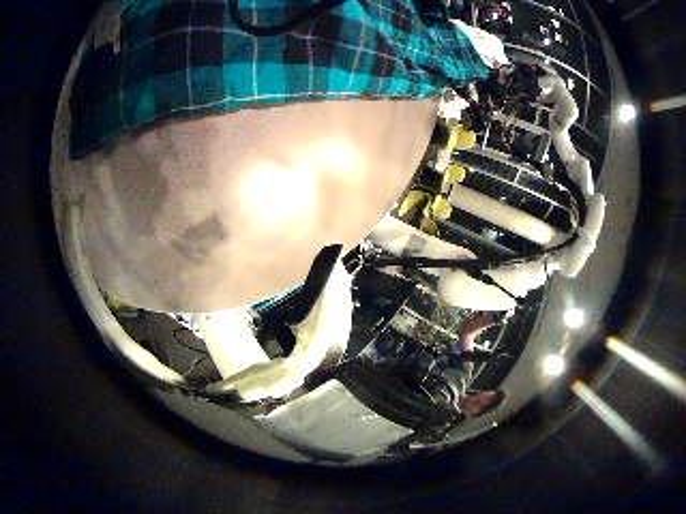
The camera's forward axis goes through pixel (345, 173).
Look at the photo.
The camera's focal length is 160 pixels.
Comparing point <269, 251> with point <224, 217>, the nearer to the camera is point <224, 217>.
The camera sees point <204, 204> at a depth of 0.098 metres.
The z-distance from the camera to point <369, 221> is 0.315 metres.
The camera is separated from point <436, 118> by 0.442 metres.
Point <438, 150> sits 3.377 metres from the camera.
